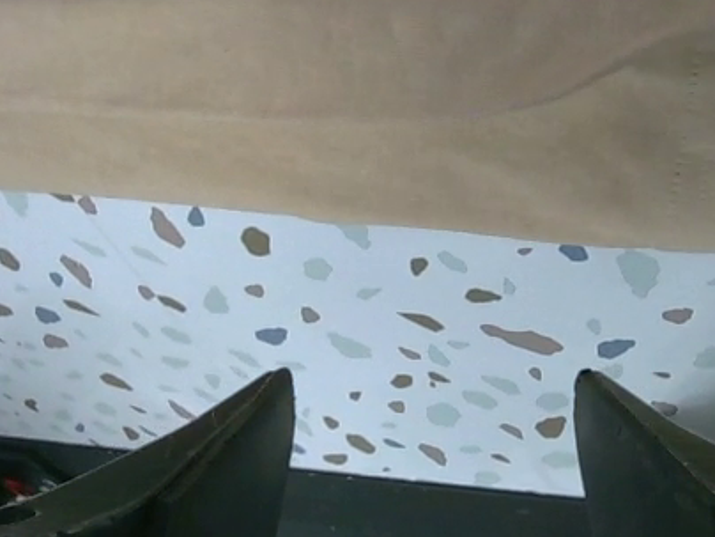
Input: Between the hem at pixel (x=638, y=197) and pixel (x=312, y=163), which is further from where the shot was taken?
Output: Pixel (x=312, y=163).
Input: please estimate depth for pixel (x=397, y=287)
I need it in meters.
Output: 0.258 meters.
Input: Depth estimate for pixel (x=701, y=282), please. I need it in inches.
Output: 8.1 inches.
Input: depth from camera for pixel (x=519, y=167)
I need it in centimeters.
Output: 19.9 centimeters.
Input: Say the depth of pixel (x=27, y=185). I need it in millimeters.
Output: 291 millimeters.
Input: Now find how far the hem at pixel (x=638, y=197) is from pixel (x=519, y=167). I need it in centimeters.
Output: 3.5 centimeters.
